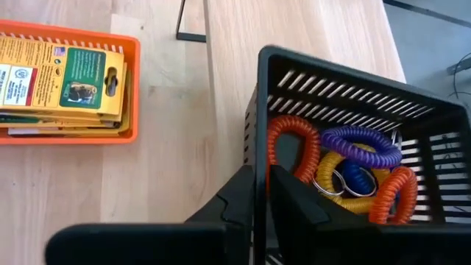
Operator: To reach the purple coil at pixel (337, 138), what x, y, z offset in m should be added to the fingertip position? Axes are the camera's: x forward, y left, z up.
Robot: 0.059, -0.061, 0.016
